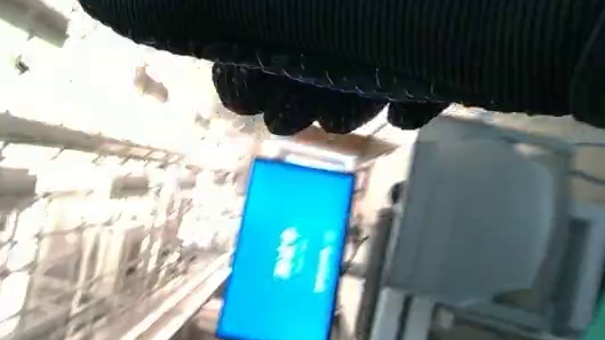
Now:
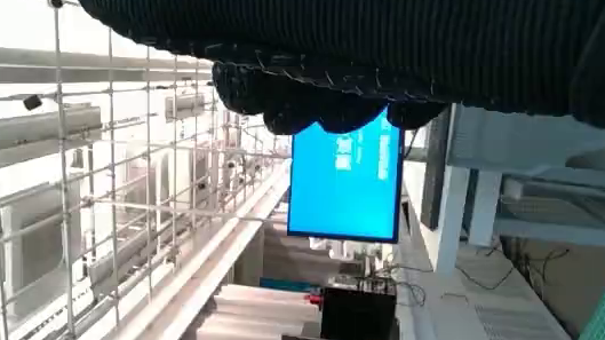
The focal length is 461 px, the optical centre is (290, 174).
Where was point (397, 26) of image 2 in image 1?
on the gripper
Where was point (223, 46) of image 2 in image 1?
on the gripper
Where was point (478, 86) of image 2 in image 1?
on the gripper
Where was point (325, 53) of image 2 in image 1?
on the gripper
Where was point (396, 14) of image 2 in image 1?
on the gripper
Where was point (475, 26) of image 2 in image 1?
on the gripper
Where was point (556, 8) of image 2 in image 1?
on the gripper
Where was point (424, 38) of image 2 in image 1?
on the gripper
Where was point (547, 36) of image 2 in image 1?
on the gripper
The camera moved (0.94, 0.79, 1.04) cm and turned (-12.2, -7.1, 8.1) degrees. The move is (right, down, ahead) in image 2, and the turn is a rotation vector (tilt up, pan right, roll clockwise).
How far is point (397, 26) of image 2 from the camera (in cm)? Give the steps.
Same point in image 1: it moves with the camera, so can't triangulate
Depth by eye ≈ 5.6 cm
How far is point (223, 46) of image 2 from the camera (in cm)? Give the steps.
Same point in image 1: it moves with the camera, so can't triangulate
Depth by eye ≈ 6.7 cm
